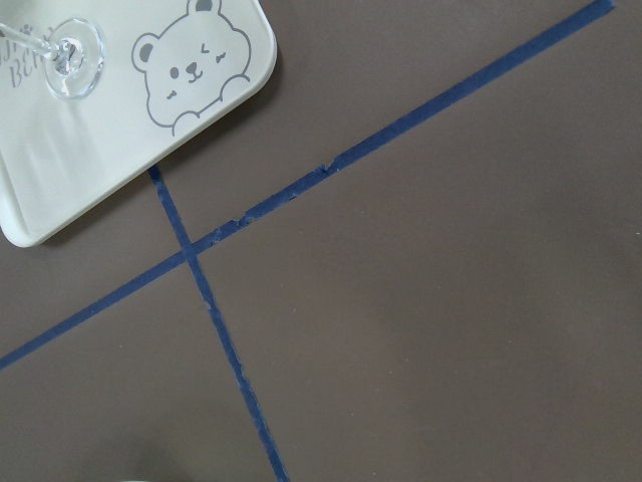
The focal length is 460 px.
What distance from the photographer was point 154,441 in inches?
15.02

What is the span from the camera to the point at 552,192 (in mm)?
277

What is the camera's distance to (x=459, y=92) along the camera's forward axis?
0.295 metres

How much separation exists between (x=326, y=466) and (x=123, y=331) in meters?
0.200

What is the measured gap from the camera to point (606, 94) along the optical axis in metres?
0.266

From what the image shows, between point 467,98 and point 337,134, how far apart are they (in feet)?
0.290

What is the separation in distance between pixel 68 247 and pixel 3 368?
14.6 centimetres

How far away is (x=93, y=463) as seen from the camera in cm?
40.5

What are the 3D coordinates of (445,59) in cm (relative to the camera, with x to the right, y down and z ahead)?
(7.9, -11.5, 29.8)

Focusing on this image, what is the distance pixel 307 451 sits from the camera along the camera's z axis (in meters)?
0.333

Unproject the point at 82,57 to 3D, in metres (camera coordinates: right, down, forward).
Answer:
(-0.209, -0.158, 0.404)

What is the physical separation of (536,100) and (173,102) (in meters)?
0.265

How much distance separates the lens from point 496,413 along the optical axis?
0.946 ft

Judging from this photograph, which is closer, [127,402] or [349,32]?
[349,32]

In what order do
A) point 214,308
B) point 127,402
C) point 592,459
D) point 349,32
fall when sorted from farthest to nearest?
point 127,402
point 214,308
point 349,32
point 592,459

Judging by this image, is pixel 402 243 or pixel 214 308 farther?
pixel 214 308

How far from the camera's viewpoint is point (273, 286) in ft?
1.123

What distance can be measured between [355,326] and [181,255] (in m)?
0.153

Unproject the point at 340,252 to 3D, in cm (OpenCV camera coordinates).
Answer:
(1.3, 0.9, 32.4)

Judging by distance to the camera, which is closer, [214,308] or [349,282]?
[349,282]

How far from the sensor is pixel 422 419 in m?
0.304

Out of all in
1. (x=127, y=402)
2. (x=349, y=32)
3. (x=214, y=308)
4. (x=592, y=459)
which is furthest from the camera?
(x=127, y=402)

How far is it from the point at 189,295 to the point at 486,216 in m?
0.230
